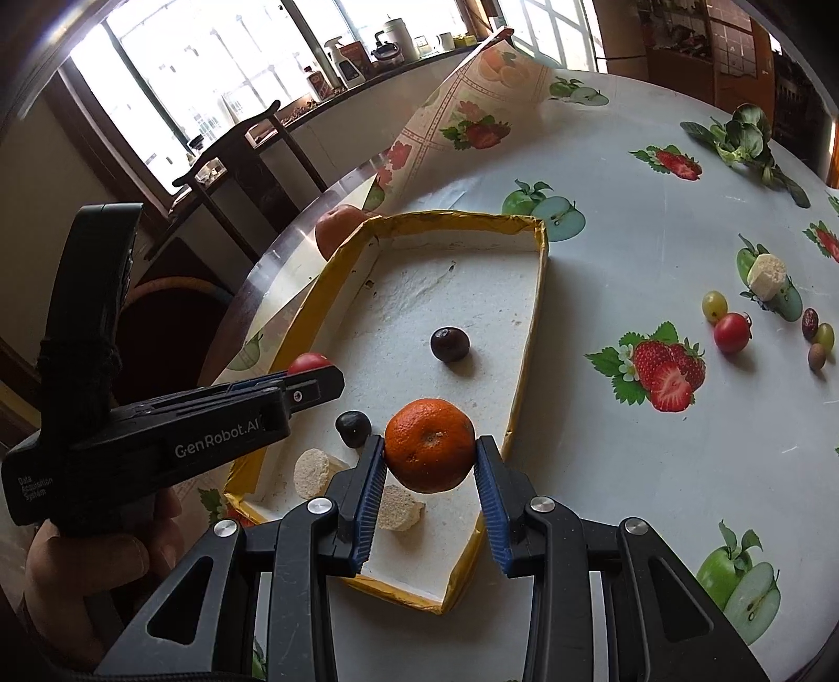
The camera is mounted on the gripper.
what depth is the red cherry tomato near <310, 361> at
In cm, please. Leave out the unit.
18
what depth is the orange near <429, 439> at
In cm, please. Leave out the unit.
11
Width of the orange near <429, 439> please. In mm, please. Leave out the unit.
33
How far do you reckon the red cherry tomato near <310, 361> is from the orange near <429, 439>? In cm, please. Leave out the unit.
10
